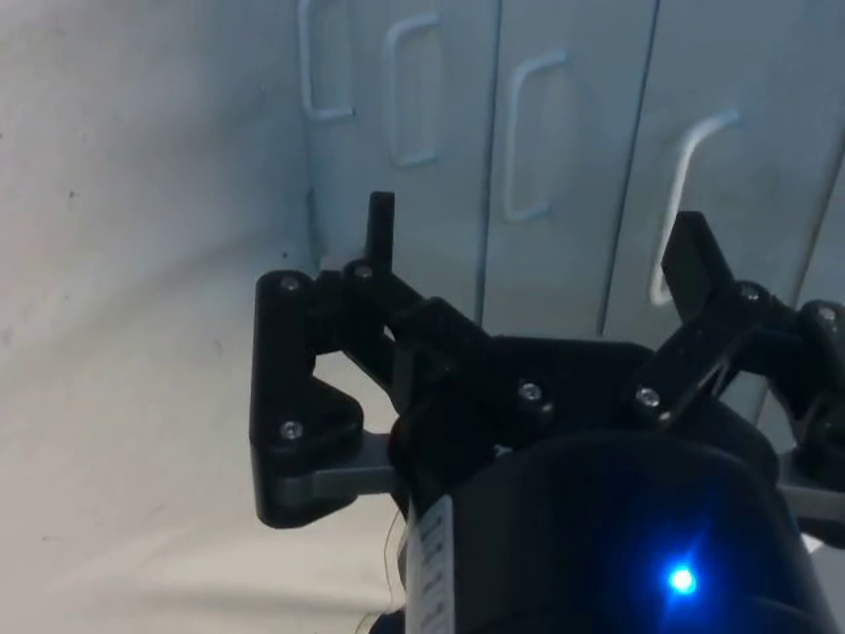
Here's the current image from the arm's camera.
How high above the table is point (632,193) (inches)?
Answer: approximately 10.2 inches
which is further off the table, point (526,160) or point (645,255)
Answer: point (645,255)
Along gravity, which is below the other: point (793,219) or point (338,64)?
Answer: point (338,64)
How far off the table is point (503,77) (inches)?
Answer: approximately 7.3 inches
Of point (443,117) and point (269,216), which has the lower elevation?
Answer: point (269,216)
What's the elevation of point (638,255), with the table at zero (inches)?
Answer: approximately 10.5 inches
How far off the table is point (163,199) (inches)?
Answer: approximately 0.0 inches
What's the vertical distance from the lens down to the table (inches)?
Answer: approximately 17.2 inches
